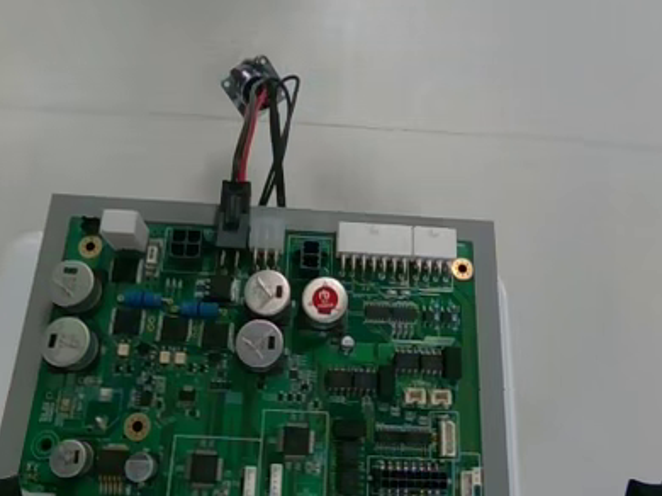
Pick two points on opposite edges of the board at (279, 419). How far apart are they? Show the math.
True span: about 17.4 cm
Edge pixels: (33, 408), (479, 428)
Span in pixels = sqrt((479 - 33)^2 + (428 - 408)^2) = 446 px
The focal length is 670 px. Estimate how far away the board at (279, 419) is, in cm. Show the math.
Depth = focal length * true span / span in pixels = 670 * 17.4 / 446 = 26.1 cm
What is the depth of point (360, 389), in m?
0.264
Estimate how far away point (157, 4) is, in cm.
51.2
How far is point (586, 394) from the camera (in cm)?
40.4
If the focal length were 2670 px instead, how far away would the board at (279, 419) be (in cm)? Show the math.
Depth = focal length * true span / span in pixels = 2670 * 17.4 / 446 = 104.2 cm
